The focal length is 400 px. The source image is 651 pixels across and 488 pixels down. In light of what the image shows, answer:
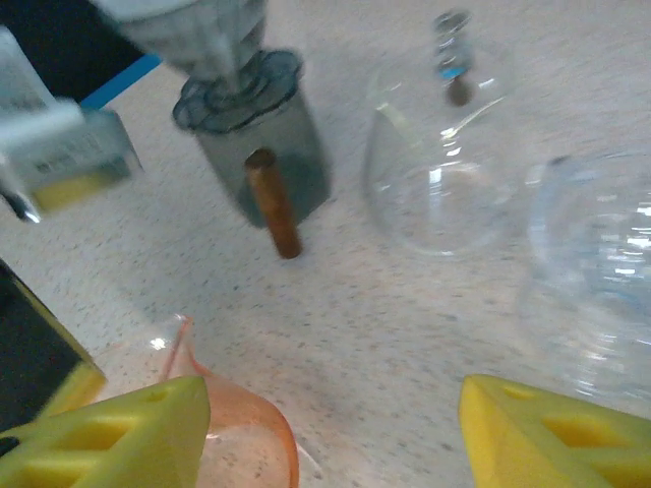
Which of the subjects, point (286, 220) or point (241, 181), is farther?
point (241, 181)

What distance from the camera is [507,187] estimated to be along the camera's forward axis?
29.6cm

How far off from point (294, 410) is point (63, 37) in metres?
0.59

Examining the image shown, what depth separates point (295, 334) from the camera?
266mm

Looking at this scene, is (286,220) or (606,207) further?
(286,220)

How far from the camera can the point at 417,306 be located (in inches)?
10.16

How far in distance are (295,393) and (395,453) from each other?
67mm

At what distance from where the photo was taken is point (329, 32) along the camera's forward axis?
0.50 meters

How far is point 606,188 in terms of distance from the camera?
0.639ft

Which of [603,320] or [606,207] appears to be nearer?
[606,207]

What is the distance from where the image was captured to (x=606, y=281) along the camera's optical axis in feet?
0.78

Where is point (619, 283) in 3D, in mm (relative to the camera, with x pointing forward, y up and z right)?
(235, -21, 175)

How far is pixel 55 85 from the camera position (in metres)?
0.54

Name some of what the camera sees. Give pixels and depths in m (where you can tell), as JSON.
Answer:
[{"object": "grey holder", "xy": [295, 153], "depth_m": 0.284}, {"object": "glass carafe", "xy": [437, 173]}]

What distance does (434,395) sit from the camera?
8.81 inches

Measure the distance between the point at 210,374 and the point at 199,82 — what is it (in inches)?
7.27

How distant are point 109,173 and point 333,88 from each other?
33.1cm

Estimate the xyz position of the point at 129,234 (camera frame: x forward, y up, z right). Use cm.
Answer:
(36.5, 1.3, -18.2)
